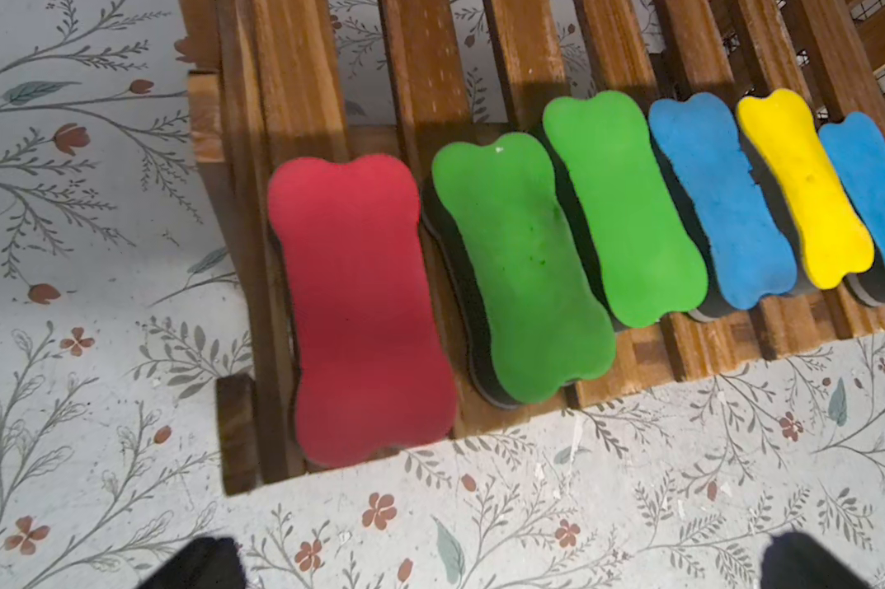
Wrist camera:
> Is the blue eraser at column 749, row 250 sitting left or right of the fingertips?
Right, that's it.
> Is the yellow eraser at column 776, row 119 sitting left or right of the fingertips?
Right, that's it.
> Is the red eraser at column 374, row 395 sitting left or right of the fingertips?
Left, that's it.
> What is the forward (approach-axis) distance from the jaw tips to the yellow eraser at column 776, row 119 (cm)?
13.6 cm.
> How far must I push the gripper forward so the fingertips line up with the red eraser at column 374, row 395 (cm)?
3.6 cm more.
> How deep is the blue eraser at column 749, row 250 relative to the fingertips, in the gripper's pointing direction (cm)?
That'd be 9.7 cm.
